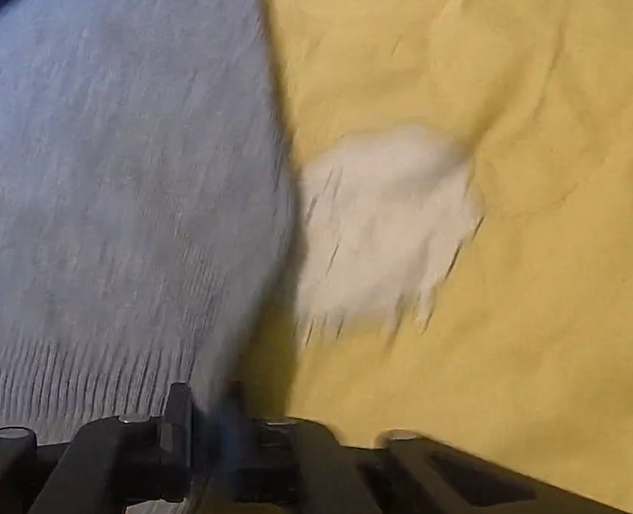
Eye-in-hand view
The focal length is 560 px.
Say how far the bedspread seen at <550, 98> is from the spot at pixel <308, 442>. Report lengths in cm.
12.4 cm.

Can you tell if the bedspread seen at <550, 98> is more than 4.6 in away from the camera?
Yes.

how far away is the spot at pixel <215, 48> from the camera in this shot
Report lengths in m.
0.227 m.

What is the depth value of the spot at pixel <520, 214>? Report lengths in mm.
146 mm.

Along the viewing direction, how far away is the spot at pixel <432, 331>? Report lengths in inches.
5.6 in.

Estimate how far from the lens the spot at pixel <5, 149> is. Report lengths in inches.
10.8 in.

